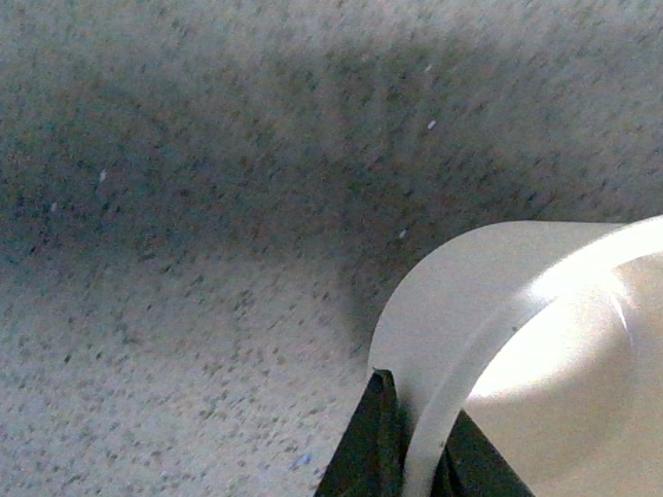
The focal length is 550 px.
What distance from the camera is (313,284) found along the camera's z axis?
0.198 meters

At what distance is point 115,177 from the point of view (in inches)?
7.96

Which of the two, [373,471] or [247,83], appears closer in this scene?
[373,471]

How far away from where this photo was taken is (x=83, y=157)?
20.3cm

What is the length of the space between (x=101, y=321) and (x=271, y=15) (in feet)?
0.415

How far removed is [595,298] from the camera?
0.164m

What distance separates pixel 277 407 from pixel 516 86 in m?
0.143

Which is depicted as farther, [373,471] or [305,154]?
[305,154]

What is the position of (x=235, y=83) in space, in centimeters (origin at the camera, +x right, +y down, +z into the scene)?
(-3.4, -5.9, 20.2)

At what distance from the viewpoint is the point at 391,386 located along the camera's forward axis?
0.092 metres

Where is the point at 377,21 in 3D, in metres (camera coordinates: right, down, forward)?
(0.017, -0.082, 0.202)

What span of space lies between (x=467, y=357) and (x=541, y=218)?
0.444 feet

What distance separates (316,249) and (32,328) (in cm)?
10.7

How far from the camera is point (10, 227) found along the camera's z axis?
0.203 metres

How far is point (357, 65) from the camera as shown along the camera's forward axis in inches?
7.88

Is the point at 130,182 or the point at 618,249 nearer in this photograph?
the point at 618,249

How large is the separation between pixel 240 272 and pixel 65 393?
7.8cm

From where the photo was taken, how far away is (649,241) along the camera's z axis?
0.071 meters

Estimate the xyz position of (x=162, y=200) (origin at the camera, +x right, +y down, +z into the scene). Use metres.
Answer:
(-0.060, -0.017, 0.201)

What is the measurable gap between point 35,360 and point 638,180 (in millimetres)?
226

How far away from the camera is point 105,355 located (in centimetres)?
20.0
